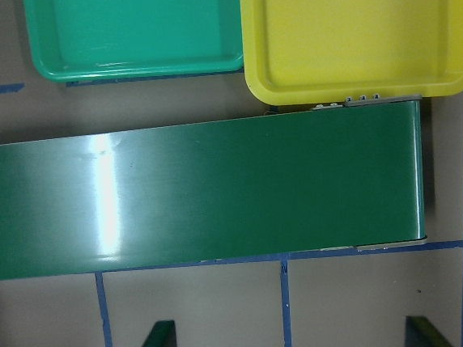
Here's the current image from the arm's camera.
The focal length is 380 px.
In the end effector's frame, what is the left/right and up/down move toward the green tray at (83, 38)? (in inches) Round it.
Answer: 9 in to the left; 8 in up
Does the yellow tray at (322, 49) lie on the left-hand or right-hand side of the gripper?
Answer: right
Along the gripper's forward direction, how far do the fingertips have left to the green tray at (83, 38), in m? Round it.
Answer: 0.31 m
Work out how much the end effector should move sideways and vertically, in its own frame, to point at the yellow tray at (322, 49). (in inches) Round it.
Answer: 2 in to the right; 8 in up
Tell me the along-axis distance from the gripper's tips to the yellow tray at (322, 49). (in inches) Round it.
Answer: 12 in
